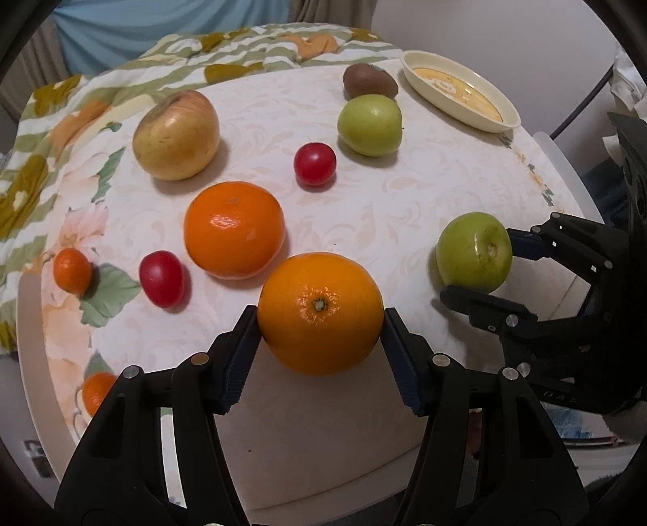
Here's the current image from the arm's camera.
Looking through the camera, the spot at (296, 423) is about 113 millimetres away.
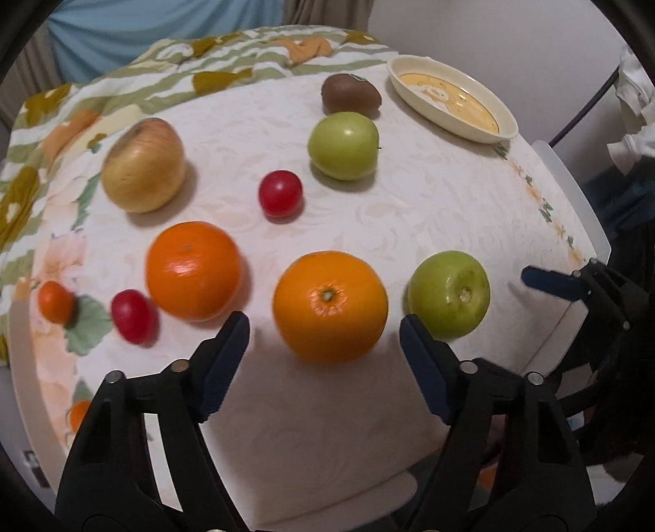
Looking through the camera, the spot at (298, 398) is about 125 millimetres away.
